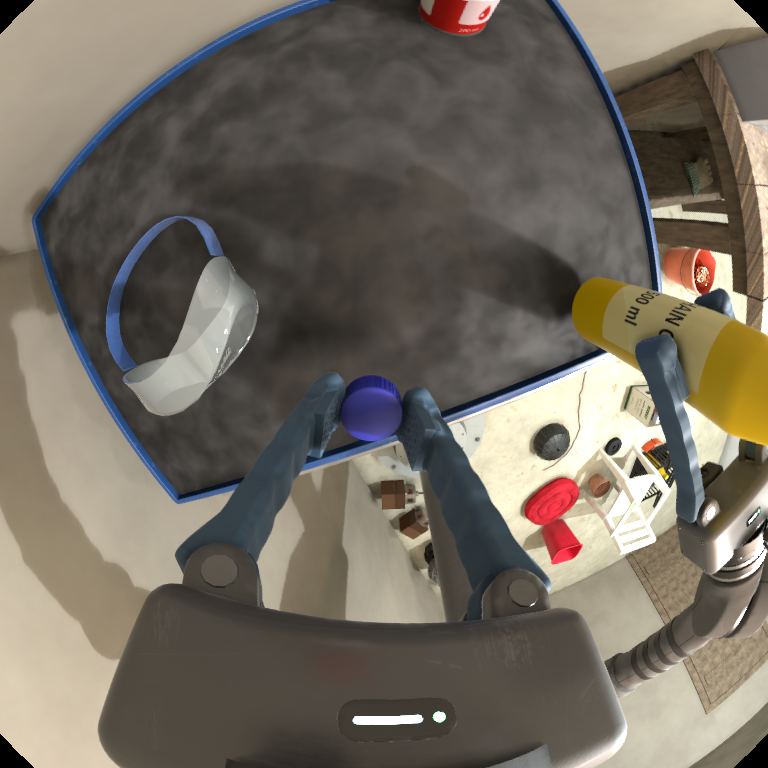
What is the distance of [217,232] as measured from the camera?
0.753ft

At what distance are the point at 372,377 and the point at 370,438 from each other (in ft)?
0.11

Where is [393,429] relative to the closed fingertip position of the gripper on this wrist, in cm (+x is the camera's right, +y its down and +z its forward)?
(1.2, 1.2, -0.7)

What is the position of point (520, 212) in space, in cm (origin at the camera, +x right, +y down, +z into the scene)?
(12.1, -15.2, 23.1)

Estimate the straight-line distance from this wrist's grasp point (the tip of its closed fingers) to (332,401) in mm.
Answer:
35

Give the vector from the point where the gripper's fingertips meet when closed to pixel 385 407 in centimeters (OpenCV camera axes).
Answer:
(0.8, 0.0, -1.3)

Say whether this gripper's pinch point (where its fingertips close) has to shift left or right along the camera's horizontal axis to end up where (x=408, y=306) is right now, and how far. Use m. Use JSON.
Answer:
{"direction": "right", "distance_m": 0.028}

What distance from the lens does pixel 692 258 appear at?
34.52 inches

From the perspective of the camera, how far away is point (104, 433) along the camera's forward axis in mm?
340

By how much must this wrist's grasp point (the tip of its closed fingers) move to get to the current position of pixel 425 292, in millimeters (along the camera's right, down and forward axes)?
(43, -92, 85)

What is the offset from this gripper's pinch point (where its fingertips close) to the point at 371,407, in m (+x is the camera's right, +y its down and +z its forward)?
(0.001, 0.000, -0.013)

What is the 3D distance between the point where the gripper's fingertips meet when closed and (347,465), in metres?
1.30

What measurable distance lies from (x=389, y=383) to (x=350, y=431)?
0.03 metres

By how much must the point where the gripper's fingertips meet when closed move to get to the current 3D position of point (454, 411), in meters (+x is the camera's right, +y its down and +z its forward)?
(0.077, 0.015, 0.128)

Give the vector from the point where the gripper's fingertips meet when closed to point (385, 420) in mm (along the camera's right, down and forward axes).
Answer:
(8, 7, -9)

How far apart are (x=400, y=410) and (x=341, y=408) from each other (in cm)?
3.1

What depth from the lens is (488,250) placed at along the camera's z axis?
0.25 meters

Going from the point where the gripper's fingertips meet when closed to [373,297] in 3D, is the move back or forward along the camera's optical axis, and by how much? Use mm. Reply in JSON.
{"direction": "forward", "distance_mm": 86}

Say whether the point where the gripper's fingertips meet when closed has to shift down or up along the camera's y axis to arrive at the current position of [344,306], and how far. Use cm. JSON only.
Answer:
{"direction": "up", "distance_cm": 8.0}

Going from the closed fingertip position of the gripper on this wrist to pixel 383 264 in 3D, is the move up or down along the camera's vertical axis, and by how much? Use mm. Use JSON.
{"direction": "up", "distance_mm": 113}
